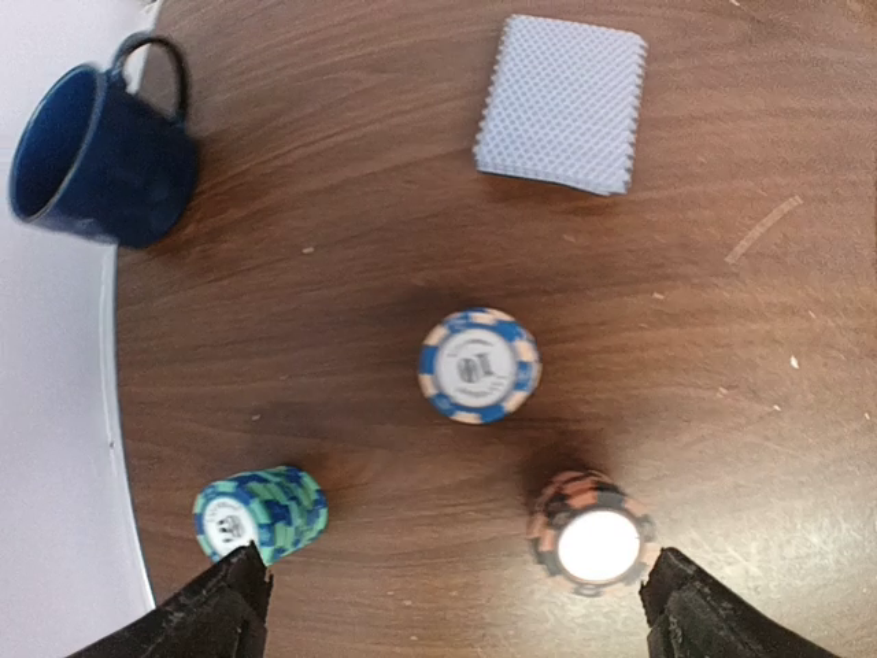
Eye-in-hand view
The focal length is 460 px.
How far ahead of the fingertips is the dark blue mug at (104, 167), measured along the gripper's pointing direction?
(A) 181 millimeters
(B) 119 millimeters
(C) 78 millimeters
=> B
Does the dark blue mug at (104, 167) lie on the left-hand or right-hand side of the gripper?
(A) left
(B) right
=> A
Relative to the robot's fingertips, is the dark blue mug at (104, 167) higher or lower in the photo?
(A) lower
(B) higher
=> B
